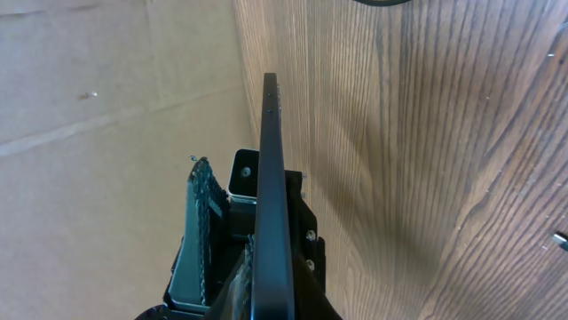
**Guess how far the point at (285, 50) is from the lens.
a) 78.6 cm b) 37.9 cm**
b) 37.9 cm

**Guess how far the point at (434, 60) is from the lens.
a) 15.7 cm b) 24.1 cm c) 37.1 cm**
b) 24.1 cm

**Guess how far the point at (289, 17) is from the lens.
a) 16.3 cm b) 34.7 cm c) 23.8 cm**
b) 34.7 cm

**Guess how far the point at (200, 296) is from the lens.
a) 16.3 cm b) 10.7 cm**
a) 16.3 cm

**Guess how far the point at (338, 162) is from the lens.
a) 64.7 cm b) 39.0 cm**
b) 39.0 cm

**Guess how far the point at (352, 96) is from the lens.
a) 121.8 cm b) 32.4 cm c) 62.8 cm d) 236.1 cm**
b) 32.4 cm

